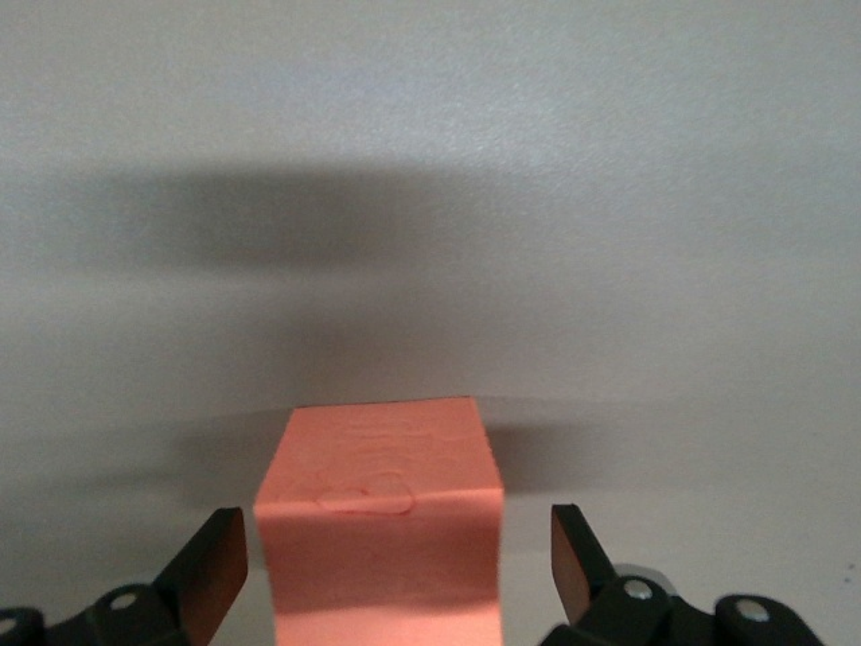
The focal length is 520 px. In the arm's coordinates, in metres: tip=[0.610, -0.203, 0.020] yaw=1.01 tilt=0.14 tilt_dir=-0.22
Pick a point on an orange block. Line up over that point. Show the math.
Orange block: at (378, 508)
Going straight down, the gripper lands at: (399, 514)
Offset right in the picture ≈ -0.004 m
Offset up in the picture ≈ 0.026 m
Picture right, in the arm's axes = (cos(yaw), sin(yaw)) = (cos(1.01), sin(1.01)) = (0.532, 0.847)
Picture up, in the arm's axes = (-sin(yaw), cos(yaw)) = (-0.847, 0.532)
Move = offset right · picture right + offset up · picture up = -0.004 · (0.532, 0.847) + 0.026 · (-0.847, 0.532) = (-0.024, 0.010) m
New position = tip + move = (0.610, -0.203) + (-0.024, 0.010) = (0.586, -0.193) m
Distance to move = √((-0.024)² + 0.010²) = 0.026 m
Already lined up (within 0.02 m)? 0.026 ≥ 0.02, so no
